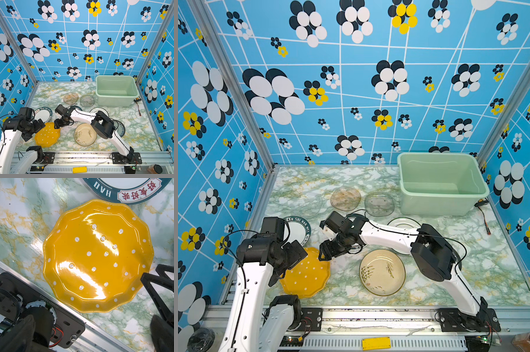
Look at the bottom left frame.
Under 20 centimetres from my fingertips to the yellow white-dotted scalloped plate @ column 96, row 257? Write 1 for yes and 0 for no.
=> 1
